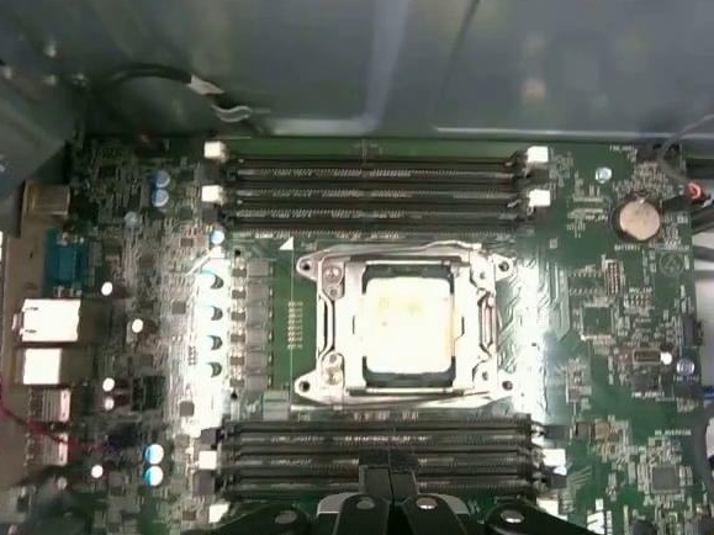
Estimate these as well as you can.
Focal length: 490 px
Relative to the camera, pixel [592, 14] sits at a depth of 0.153 m.
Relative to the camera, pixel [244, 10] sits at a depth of 0.157 m.
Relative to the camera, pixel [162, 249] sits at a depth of 0.232 m.
